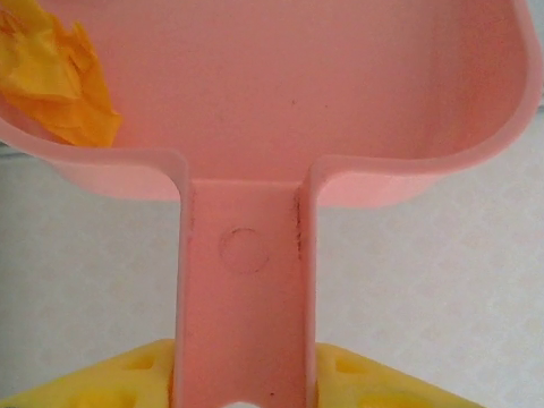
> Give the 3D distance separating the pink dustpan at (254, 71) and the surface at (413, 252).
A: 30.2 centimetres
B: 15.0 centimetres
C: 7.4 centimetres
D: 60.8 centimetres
D
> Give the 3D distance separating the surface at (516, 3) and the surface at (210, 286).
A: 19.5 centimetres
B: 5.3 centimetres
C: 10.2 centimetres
C
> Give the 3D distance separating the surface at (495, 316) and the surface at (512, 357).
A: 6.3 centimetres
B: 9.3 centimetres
A
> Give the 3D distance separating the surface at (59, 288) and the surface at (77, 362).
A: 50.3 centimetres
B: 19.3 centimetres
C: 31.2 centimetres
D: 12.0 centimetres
D
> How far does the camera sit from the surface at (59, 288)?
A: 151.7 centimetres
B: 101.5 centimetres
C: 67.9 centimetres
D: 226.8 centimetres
C
